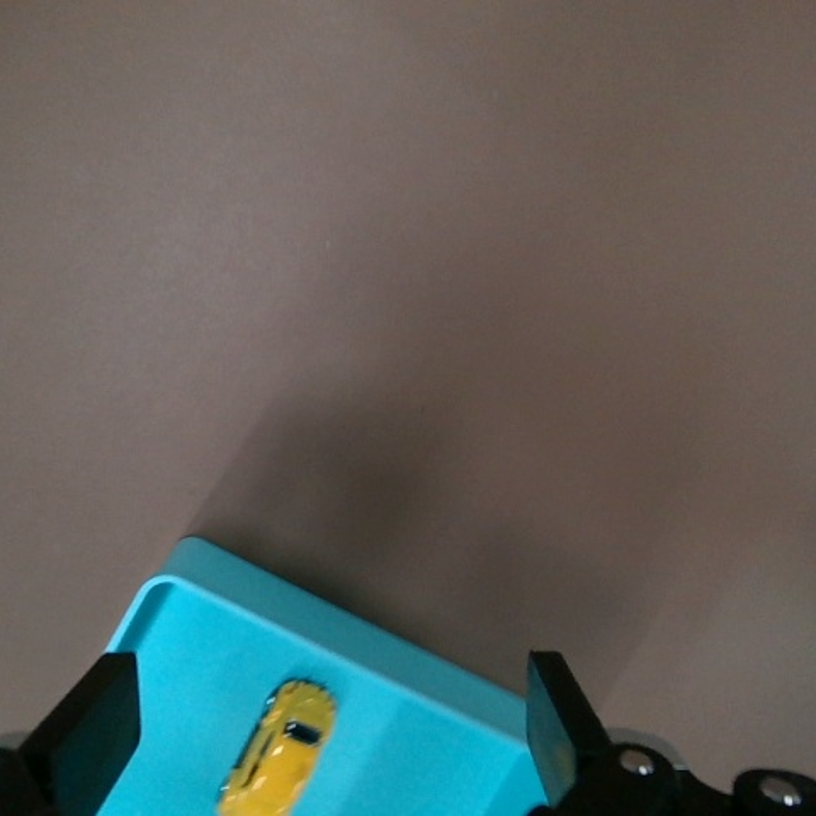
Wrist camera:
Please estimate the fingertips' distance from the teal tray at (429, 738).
about 0.362 m
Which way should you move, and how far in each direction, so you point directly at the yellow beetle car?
left 0.054 m / down 0.185 m
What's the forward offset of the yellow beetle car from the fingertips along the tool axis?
about 0.247 m
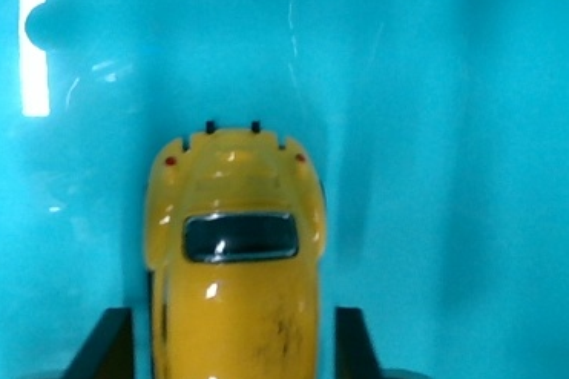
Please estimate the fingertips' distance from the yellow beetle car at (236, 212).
about 0.048 m
